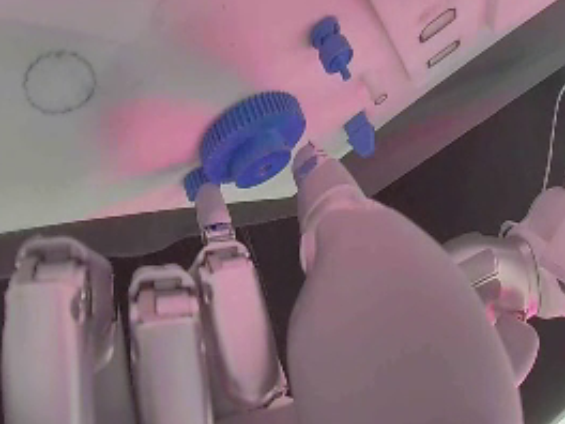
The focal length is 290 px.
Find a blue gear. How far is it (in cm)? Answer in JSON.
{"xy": [253, 138], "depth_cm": 14.1}
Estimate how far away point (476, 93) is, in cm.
31.3
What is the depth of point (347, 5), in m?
0.11
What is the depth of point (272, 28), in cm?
10.2
